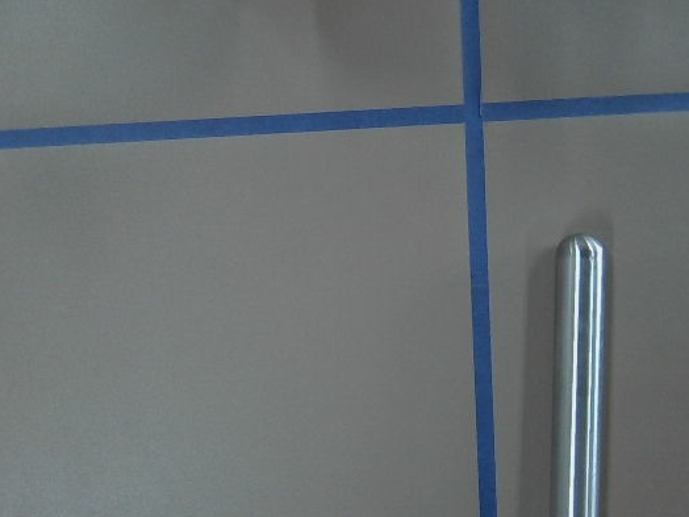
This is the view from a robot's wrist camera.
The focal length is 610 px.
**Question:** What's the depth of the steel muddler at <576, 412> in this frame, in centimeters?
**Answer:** 33.2 cm

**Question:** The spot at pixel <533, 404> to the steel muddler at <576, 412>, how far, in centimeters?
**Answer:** 2.3 cm

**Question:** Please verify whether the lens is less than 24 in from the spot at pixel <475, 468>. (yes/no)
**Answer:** yes

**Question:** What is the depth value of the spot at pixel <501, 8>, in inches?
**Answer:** 12.9 in

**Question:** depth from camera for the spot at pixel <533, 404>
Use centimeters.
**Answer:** 34.1 cm

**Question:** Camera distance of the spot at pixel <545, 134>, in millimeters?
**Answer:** 332 mm

